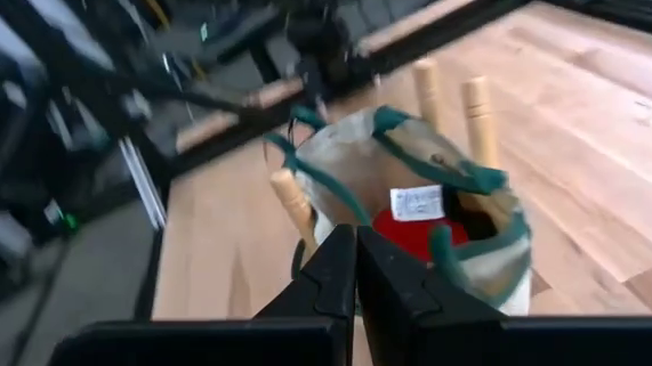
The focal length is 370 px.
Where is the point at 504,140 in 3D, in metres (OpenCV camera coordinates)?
(0.212, -0.050, 0.438)

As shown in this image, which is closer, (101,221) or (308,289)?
(308,289)

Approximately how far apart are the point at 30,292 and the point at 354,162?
2668mm

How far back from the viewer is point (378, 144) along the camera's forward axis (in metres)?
0.328

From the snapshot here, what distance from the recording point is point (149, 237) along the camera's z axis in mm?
586

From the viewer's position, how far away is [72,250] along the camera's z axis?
7.764 ft

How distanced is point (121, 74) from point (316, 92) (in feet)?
1.025

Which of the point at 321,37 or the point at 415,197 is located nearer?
the point at 415,197

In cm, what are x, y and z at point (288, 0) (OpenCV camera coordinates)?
(-3.9, -19.0, 37.9)

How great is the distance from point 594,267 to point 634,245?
3.7 centimetres

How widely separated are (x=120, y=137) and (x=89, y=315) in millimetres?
1660

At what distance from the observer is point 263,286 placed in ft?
1.397

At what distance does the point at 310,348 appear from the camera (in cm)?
3.5

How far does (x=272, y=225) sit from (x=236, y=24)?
2.431 feet

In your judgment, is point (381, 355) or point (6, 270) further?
point (6, 270)

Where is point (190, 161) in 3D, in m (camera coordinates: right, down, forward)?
(-0.247, -0.040, 0.672)

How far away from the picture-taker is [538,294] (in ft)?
1.003

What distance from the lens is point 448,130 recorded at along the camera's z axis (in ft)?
1.607

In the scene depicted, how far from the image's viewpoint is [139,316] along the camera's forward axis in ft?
1.533

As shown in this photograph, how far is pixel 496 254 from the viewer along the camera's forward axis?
0.196m

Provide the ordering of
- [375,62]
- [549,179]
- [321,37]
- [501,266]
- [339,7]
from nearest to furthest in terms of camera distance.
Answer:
[501,266]
[549,179]
[339,7]
[321,37]
[375,62]

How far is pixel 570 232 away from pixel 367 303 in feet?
1.059

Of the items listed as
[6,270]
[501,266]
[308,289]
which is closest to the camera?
[308,289]
